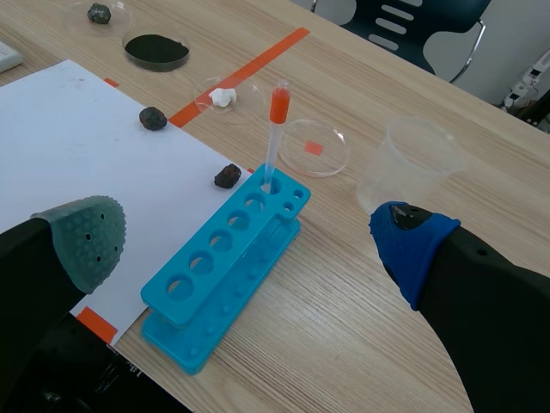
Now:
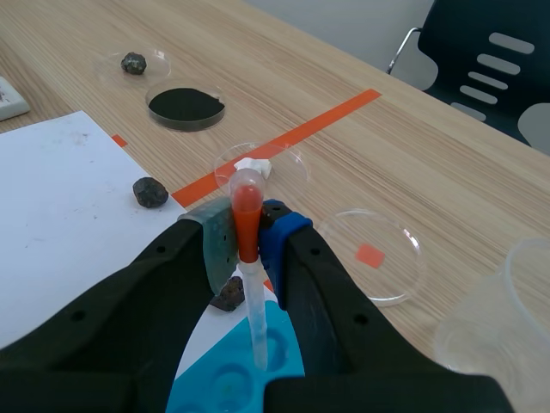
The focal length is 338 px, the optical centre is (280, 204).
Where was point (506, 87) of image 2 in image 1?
[412, 18]
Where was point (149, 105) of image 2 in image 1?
[124, 51]
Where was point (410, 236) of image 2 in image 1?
[338, 133]
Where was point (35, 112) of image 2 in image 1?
[28, 63]
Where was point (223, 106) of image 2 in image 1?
[187, 48]
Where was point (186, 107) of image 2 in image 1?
[157, 51]
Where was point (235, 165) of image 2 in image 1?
[210, 95]
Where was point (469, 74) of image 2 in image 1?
[382, 7]
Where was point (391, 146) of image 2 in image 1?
[321, 73]
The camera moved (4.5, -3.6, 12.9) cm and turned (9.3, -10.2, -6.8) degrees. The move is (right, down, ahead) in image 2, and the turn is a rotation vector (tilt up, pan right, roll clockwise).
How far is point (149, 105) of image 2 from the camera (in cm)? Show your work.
Same point in image 1: (124, 51)
Lens distortion: small
Without the rotation = (124, 51) rotated by (-9.3, 10.2, 6.8) degrees = (212, 108)
Shift in x = 212 - 149 = 63 px
Pixels from centre = 212 - 280 = -68 px
Depth = (focal length · move right - pixels from centre · move ahead) / shift = (338 · 4.5 - (-68) · 12.9) / 63 = (1521 - (-877.2)) / 63 = 2398.2 / 63 = 38.1 cm
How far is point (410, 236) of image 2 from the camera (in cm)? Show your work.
Same point in image 1: (338, 133)
Lens distortion: small
Without the rotation = (338, 133) rotated by (-9.3, 10.2, 6.8) degrees = (406, 198)
Shift in y = 198 - 236 = -38 px
Pixels from centre = 198 - 204 = -6 px
Depth = (focal length · move down - pixels from centre · move ahead) / shift = (338 · (-3.6) - (-6) · 12.9) / (-38) = (-1216.8 - (-77.4)) / (-38) = -1139.4 / (-38) = 30.0 cm
